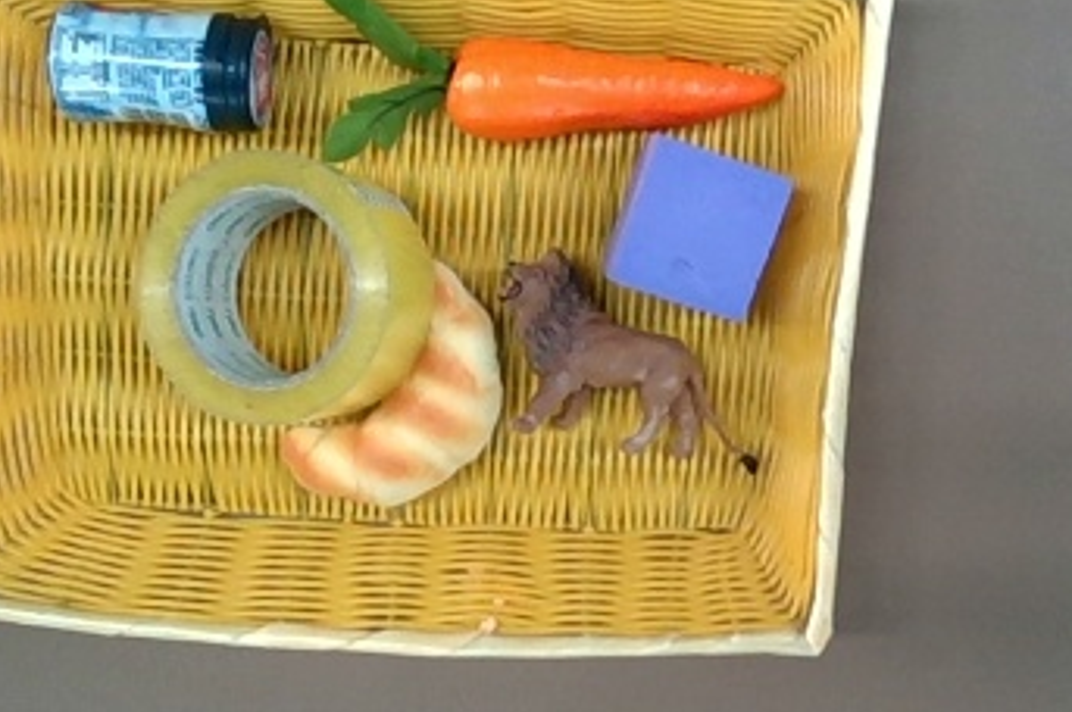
Q1. If this photo were printed on thin paper and viewed from the front, which side would the tape be on, right or left?
A1. left

Q2. Making a two-panel strip of the purple block at column 701, row 217 and the carrot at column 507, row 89 arranged as they are in the photo, which panel goes on the right, the purple block at column 701, row 217 or the carrot?
A2. the purple block

Q3. Suppose someone mistakenly exchanged the positions of the carrot and the purple block at column 701, row 217. Would the purple block at column 701, row 217 end up on the right or left of the carrot from this camera's view?
A3. left

Q4. Held at the same distance in front of a wrist camera, which would block less of the view, the yellow basket at column 89, row 504 or the tape?
A4. the tape

Q5. If the purple block at column 701, row 217 and the tape were each packed in a box cut exactly to size, which box would the tape go into, the smaller box or the bigger box?
A5. the bigger box

